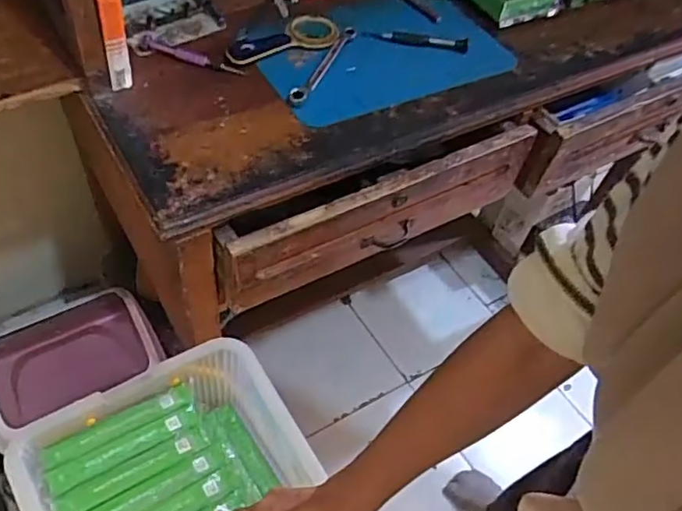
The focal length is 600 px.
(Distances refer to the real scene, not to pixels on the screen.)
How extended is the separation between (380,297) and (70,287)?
71.8cm

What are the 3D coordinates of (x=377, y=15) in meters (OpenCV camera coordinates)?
(0.044, -0.300, 0.785)

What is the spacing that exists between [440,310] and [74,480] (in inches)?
41.35

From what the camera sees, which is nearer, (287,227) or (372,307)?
(287,227)

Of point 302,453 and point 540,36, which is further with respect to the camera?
point 540,36

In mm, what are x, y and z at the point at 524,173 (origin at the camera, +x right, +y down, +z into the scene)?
(228, -102, 789)

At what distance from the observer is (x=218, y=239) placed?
0.597 meters

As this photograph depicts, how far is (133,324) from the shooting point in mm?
905

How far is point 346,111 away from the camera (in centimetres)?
67.6

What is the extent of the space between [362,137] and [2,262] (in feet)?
3.092

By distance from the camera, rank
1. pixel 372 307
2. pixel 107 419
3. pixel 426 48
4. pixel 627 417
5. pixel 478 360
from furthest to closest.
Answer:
pixel 372 307
pixel 426 48
pixel 107 419
pixel 478 360
pixel 627 417

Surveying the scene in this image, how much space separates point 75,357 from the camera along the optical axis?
84.6cm

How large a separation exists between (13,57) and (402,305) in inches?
39.84

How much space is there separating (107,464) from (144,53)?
45.2 centimetres

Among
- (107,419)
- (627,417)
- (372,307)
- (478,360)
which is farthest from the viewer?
(372,307)

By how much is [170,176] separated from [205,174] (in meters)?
0.034

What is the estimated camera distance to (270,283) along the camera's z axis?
0.637m

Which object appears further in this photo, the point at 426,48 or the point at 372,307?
the point at 372,307

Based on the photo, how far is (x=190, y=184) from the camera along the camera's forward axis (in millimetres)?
583

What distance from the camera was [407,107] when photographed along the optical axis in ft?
2.237

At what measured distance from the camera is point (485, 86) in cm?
74.4

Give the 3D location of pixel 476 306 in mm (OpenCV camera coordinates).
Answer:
(323, 125, 1474)

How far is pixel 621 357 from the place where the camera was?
30.2 centimetres
